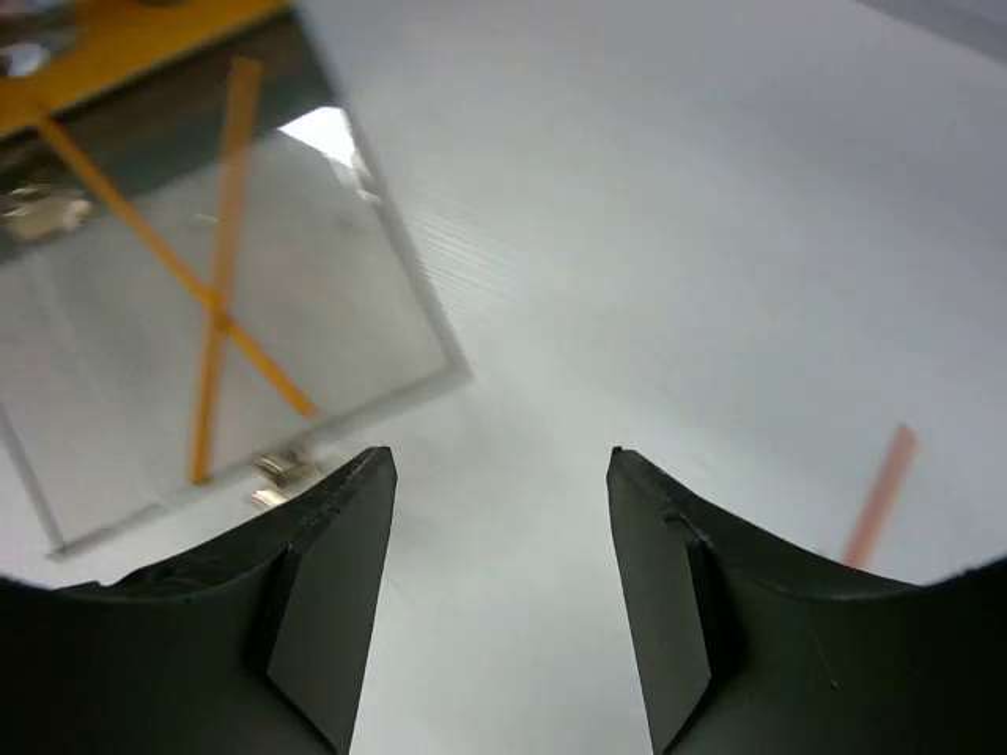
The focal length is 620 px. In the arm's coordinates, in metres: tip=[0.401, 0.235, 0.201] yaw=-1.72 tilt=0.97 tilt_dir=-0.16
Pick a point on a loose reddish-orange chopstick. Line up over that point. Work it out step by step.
Loose reddish-orange chopstick: pixel (878, 496)
Where the gripper would land: (498, 453)
Error right in the picture ≈ 0.214 m
Error up in the picture ≈ -0.024 m
Picture right, in the arm's axes = (cos(yaw), sin(yaw)) = (cos(-1.72), sin(-1.72)) = (-0.149, -0.989)
Picture up, in the arm's axes = (-sin(yaw), cos(yaw)) = (0.989, -0.149)
Move = error right × picture right + error up × picture up = 0.214 × (-0.149, -0.989) + (-0.024) × (0.989, -0.149) = (-0.056, -0.208) m
Target = tip + move = (0.401, 0.235) + (-0.056, -0.208) = (0.345, 0.027) m
Length of the move = √((-0.056)² + (-0.208)²) = 0.215 m
Lined up to begin with (within 0.02 m)? 0.215 ≥ 0.02, so no
